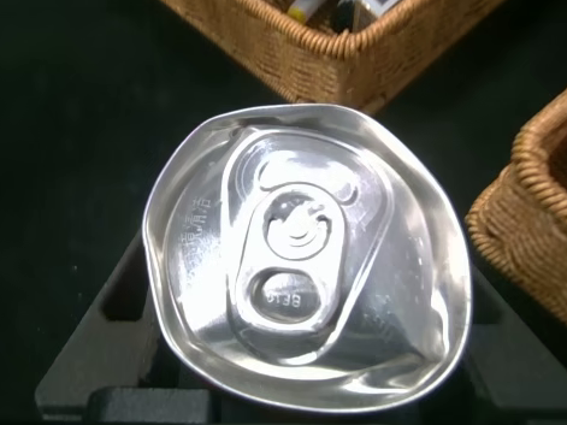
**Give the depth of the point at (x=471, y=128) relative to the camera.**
In camera coordinates, the point at (x=471, y=128) has a depth of 9.5 in.

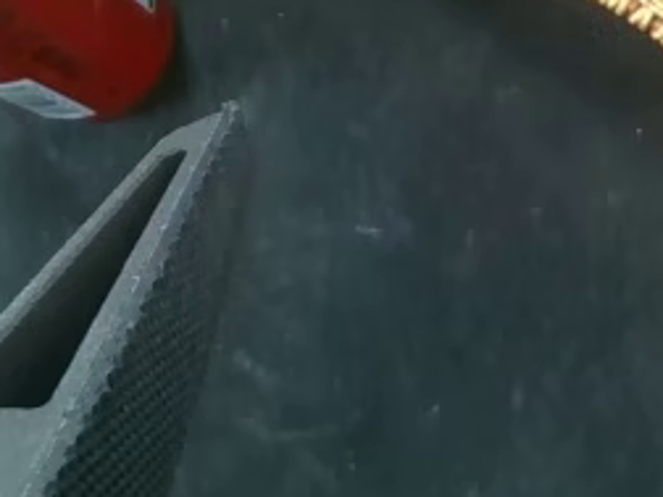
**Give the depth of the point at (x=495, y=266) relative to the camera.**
In camera coordinates, the point at (x=495, y=266) has a depth of 9.2 in.

